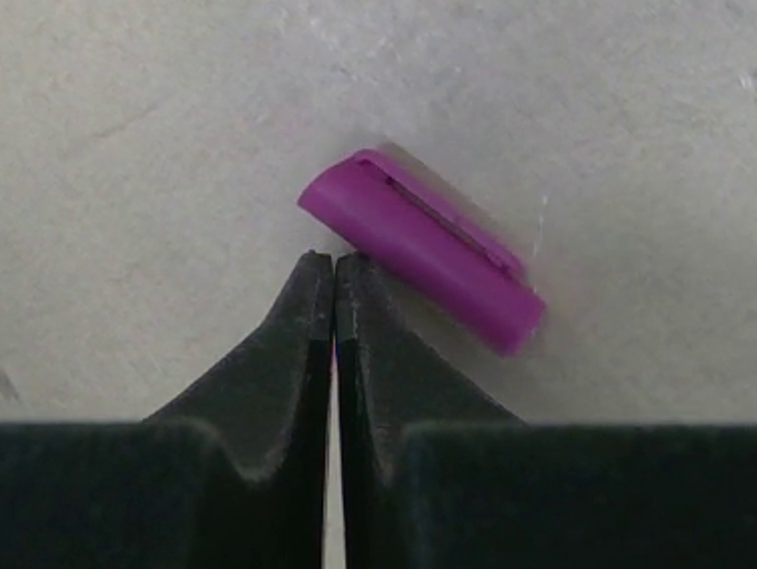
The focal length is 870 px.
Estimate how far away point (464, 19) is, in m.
0.133
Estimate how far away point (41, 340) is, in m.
0.196
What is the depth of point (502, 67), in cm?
13.2
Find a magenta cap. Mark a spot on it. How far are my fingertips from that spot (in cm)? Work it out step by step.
Where the fingertips would meet: at (334, 271), depth: about 15.0 cm
Magenta cap: at (420, 254), depth: about 13.8 cm
Ahead = object depth - fingertip depth = 13.8 - 15.0 = -1.2 cm
Right of the fingertips: about 1.4 cm
Down from the fingertips: about -0.4 cm
Distance = sqrt(ahead^2 + right^2 + down^2) = sqrt((-1.2)^2 + 1.4^2 + (-0.4)^2) = 1.9 cm
